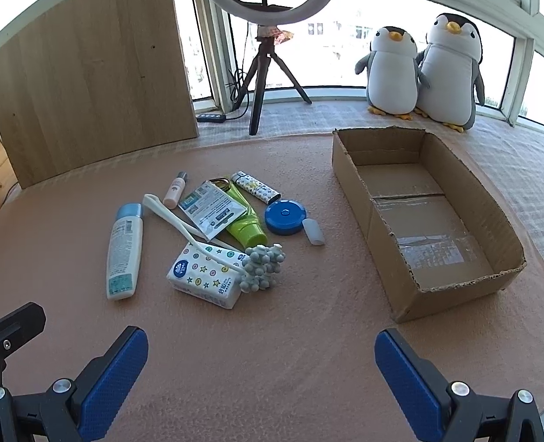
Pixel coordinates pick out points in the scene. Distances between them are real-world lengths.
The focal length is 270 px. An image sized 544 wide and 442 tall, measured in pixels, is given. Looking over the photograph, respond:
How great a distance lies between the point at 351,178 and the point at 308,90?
0.40 metres

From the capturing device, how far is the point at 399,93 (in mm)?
494

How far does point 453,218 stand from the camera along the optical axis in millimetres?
308

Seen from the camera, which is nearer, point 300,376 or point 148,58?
point 300,376

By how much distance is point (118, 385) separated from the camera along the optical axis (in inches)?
2.70

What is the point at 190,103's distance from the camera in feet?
1.54

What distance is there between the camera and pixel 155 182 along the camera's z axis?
414 mm

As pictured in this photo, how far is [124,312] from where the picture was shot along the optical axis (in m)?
0.25

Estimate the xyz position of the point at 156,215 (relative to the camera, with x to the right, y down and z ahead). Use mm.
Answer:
(-161, -11, 355)

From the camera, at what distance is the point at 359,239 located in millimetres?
301

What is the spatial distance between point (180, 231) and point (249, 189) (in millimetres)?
109

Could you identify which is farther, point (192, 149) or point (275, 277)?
point (192, 149)

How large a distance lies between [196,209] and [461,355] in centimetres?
34.8

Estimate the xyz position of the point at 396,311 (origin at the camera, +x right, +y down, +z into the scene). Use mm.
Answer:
(117, 81, 222)

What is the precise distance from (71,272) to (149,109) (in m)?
0.34

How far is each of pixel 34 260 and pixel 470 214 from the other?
2.155 ft

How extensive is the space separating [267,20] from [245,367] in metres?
0.50

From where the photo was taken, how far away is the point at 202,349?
22.3cm

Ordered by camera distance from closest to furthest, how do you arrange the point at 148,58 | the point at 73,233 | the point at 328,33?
the point at 73,233 → the point at 148,58 → the point at 328,33

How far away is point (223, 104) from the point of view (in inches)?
22.27

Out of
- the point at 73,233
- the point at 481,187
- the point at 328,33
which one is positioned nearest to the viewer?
the point at 481,187

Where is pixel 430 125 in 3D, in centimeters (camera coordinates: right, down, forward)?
(36.2, -22.7, 51.7)

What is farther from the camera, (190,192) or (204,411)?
(190,192)
